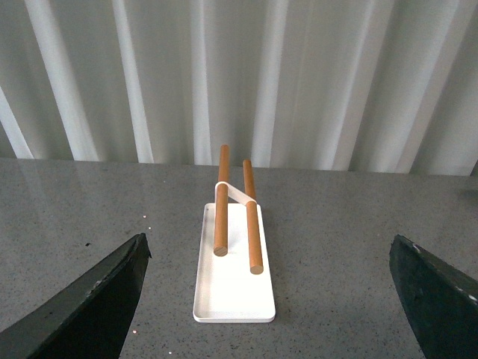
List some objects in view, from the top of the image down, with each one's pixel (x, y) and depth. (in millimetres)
white curtain: [364, 85], 624 mm
brown wooden rod: [220, 244], 304 mm
brown wooden rod: [256, 266], 314 mm
white rectangular tray: [226, 290], 418 mm

